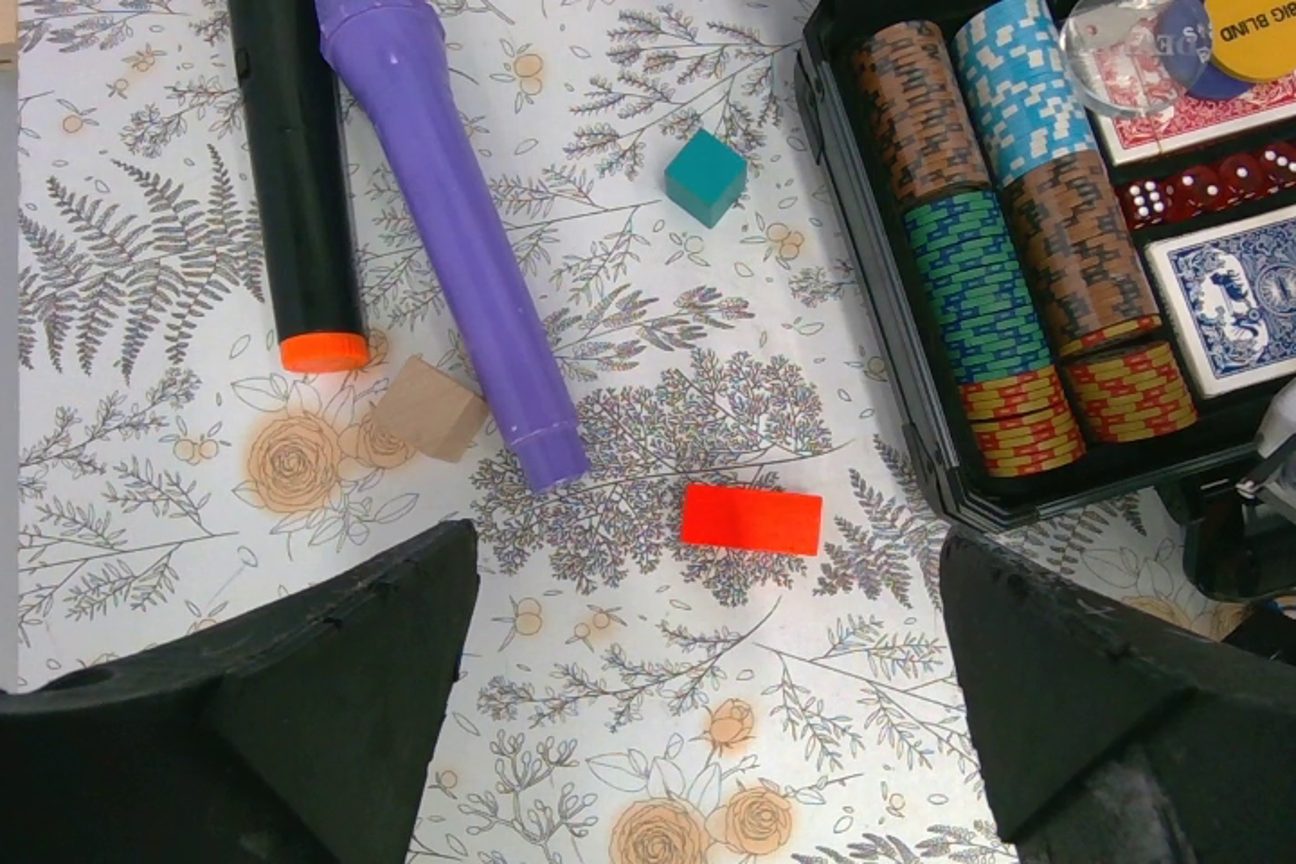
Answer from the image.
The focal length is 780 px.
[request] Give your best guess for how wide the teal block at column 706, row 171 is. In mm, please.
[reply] 29
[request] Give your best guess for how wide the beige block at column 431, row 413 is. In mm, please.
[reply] 37
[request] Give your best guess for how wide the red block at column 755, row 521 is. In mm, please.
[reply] 24
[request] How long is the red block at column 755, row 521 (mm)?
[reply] 55
